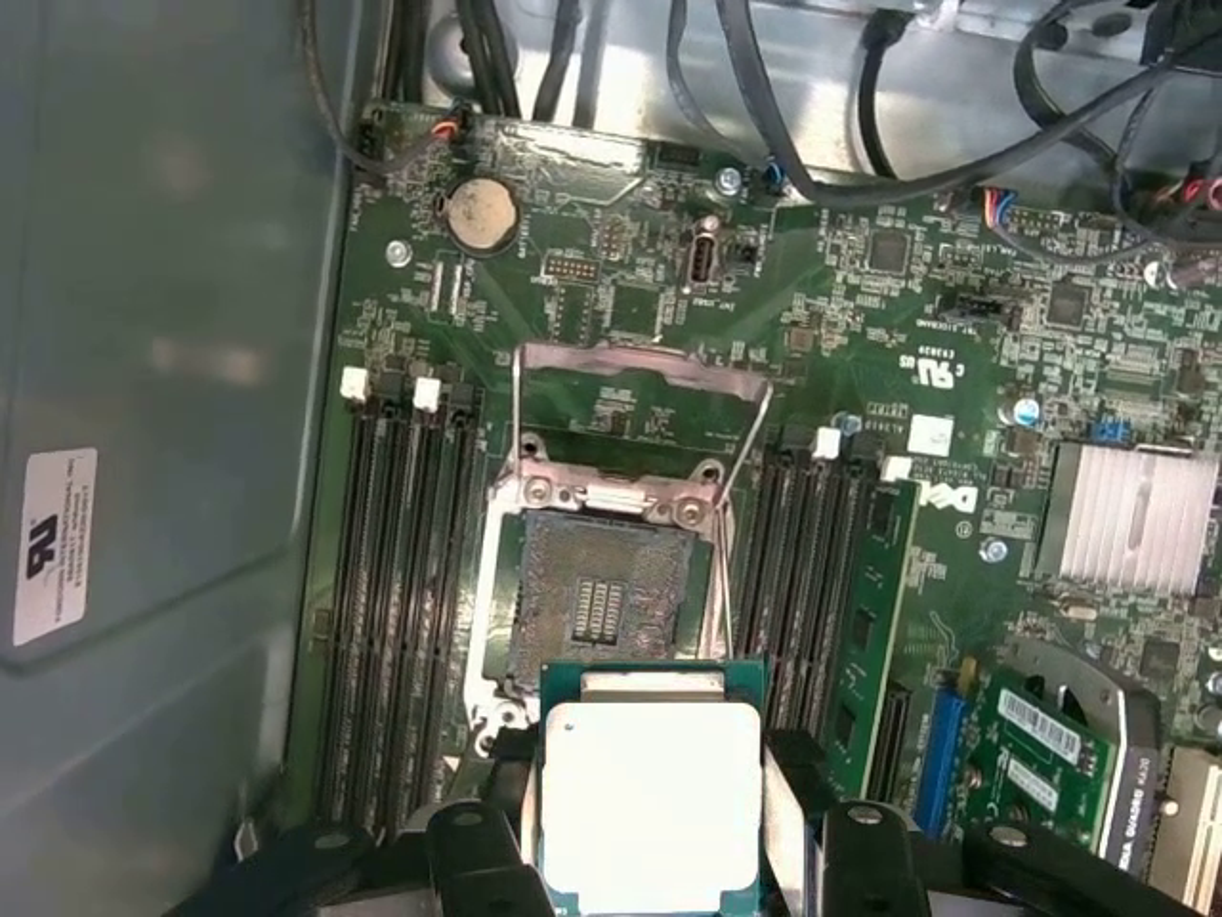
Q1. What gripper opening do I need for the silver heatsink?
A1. It measures about 48mm.

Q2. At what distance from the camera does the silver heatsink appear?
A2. 228mm from the camera.

